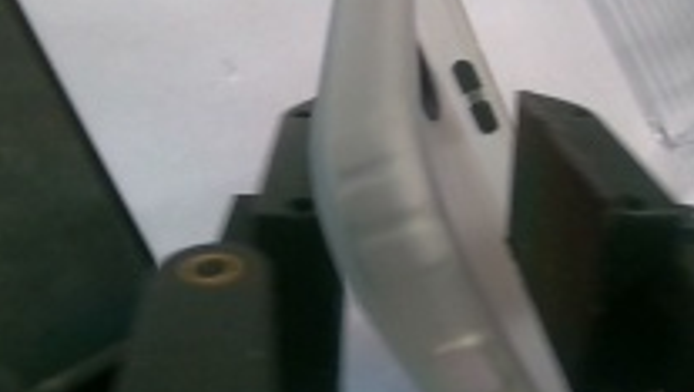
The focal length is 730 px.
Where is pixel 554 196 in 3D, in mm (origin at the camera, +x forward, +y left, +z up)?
(91, -26, 0)

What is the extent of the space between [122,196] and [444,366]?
0.402ft

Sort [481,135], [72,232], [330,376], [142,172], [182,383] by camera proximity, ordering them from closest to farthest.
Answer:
[182,383] → [330,376] → [481,135] → [72,232] → [142,172]

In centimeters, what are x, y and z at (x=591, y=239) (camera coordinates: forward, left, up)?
(7.9, -2.7, -0.5)

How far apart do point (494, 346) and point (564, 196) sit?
1.03 inches

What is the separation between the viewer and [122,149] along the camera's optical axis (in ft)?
0.577

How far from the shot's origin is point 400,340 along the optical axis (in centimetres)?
6.8

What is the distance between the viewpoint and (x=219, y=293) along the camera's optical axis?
7.2 centimetres

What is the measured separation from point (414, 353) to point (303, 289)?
0.019 m

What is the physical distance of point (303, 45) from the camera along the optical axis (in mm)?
213

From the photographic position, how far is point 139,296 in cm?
15.9

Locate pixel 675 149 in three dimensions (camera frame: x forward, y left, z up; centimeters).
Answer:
(30.9, -14.1, 2.0)

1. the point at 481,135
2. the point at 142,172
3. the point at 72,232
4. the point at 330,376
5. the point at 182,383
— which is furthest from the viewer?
the point at 142,172

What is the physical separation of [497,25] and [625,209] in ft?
0.658

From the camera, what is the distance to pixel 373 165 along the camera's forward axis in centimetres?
6.4

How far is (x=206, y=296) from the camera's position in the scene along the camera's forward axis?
0.233ft

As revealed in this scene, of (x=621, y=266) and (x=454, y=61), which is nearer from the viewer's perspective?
(x=621, y=266)

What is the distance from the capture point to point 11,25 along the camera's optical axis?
157 mm

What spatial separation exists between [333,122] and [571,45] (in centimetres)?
24.7

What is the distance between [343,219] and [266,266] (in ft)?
0.047

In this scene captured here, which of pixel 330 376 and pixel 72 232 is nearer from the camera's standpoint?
pixel 330 376

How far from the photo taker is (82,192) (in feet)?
0.515

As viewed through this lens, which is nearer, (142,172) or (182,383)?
(182,383)
